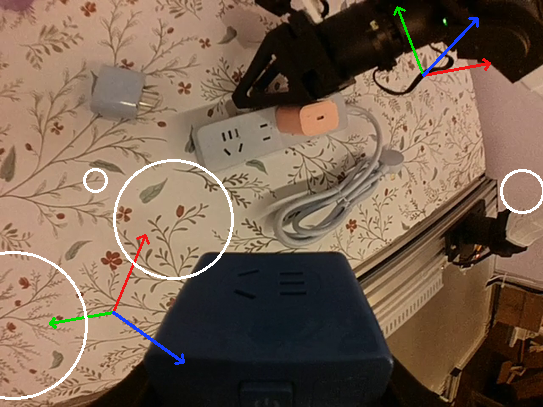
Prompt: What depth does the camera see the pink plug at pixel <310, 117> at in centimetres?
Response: 24.4cm

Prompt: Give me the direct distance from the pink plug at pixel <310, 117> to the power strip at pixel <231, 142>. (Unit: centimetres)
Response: 7.3cm

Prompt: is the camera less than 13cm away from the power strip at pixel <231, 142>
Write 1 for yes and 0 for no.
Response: 0

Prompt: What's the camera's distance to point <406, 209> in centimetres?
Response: 42.1cm

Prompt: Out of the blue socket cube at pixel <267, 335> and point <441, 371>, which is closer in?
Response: the blue socket cube at pixel <267, 335>

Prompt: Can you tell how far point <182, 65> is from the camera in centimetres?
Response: 25.6cm

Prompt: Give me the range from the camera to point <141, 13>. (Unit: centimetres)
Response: 22.9cm

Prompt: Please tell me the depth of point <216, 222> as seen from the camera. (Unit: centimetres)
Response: 28.7cm

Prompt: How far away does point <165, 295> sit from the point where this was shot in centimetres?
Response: 26.8cm

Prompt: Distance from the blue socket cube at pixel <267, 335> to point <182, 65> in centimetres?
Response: 26.7cm

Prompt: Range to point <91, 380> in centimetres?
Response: 23.2cm

